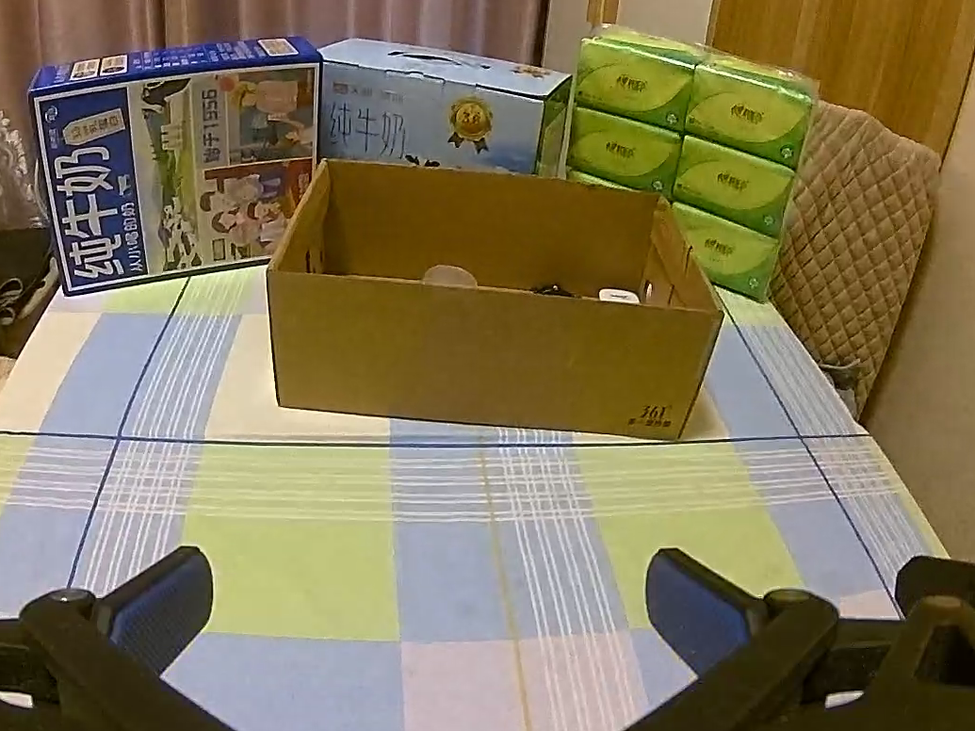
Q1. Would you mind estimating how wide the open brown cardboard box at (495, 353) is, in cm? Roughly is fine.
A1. 32 centimetres.

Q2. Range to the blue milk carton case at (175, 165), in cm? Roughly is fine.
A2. 61 centimetres.

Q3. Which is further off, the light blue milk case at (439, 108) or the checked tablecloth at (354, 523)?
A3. The light blue milk case.

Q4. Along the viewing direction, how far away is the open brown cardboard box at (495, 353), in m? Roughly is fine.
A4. 0.51 metres.

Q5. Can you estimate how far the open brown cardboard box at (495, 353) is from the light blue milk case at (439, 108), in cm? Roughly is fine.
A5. 30 centimetres.

